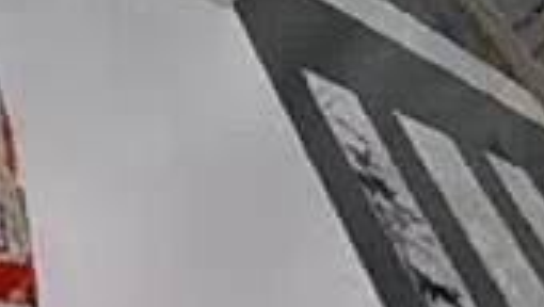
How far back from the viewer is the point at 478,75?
5.741 metres

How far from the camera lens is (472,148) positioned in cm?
424.5

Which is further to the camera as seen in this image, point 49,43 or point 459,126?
point 459,126

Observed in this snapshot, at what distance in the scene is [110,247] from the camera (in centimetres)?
41.7

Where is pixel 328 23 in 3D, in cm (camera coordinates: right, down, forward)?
(27.2, -67.5, 389.7)

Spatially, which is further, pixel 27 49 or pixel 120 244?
pixel 27 49

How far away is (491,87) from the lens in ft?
18.684

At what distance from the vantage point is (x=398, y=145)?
3397 mm

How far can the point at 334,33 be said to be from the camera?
3843mm

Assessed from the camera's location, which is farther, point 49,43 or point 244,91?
point 244,91

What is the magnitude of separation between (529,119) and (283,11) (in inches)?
122.48

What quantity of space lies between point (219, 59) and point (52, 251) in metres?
0.376

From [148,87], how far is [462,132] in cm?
393.8

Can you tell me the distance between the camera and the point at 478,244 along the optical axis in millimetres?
3294

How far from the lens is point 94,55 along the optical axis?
55.5 centimetres

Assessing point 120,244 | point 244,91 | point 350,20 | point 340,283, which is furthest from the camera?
point 350,20

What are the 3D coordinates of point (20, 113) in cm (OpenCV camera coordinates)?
(-16.6, -2.7, 44.6)

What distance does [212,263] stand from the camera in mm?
481

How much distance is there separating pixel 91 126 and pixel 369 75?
3.392 meters

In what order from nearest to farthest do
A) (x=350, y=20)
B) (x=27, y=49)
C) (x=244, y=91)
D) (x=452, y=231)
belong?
(x=27, y=49)
(x=244, y=91)
(x=452, y=231)
(x=350, y=20)

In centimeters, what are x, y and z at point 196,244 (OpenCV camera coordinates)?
(-5.3, 6.4, 48.4)

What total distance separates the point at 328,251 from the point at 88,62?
25.6cm

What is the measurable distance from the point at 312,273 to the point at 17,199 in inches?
11.43
